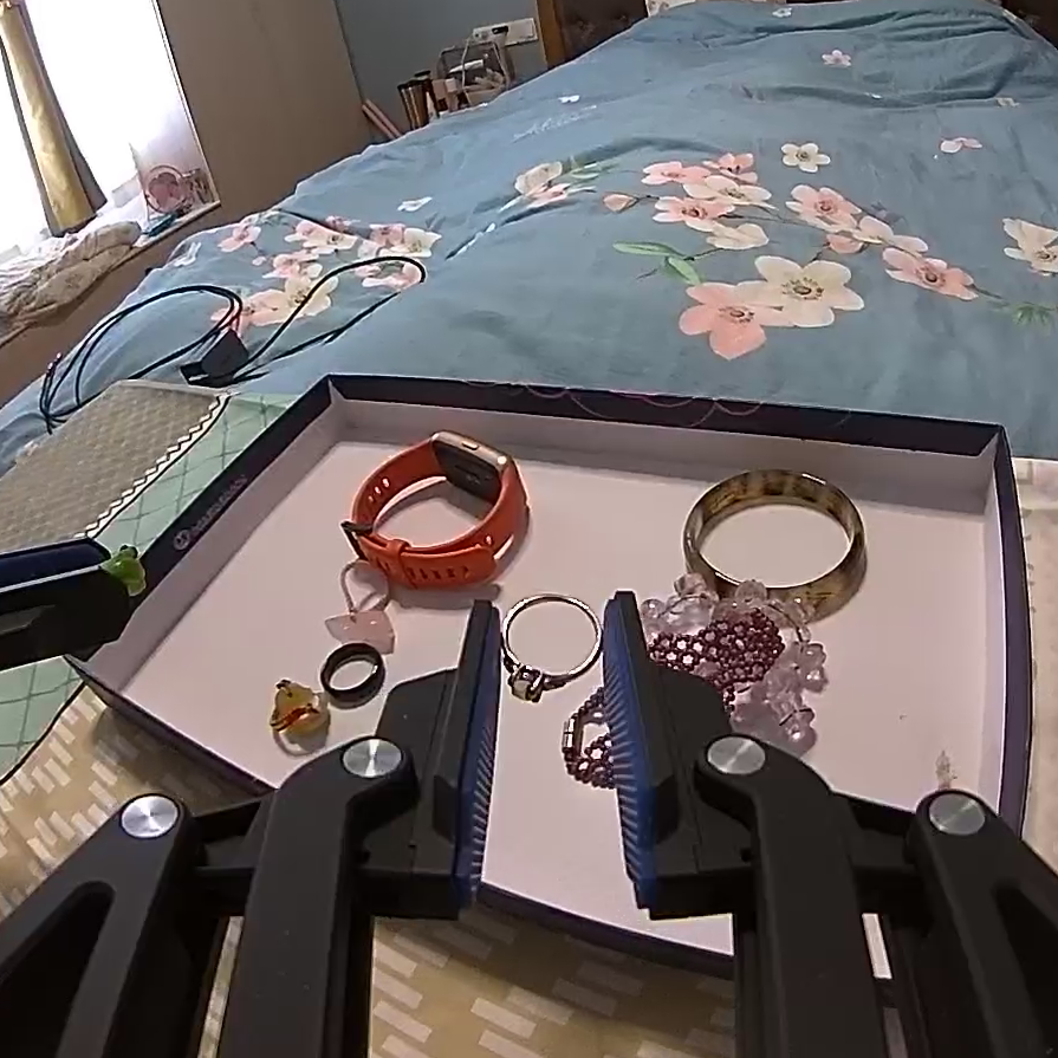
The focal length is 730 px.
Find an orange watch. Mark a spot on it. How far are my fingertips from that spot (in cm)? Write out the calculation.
Where the fingertips would meet: pixel (552, 644), depth ≈ 12.9 cm
Orange watch: pixel (480, 471), depth ≈ 27.5 cm
Forward = object depth - fingertip depth = 27.5 - 12.9 = 14.6 cm
Right of the fingertips ≈ -2.6 cm
Down from the fingertips ≈ -2.6 cm
Straight-line distance = √(forward² + right² + down²) = √(14.6² + (-2.6)² + (-2.6)²) = 15.1 cm
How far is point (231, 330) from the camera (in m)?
0.741
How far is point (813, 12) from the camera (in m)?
1.522
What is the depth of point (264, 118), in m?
2.330
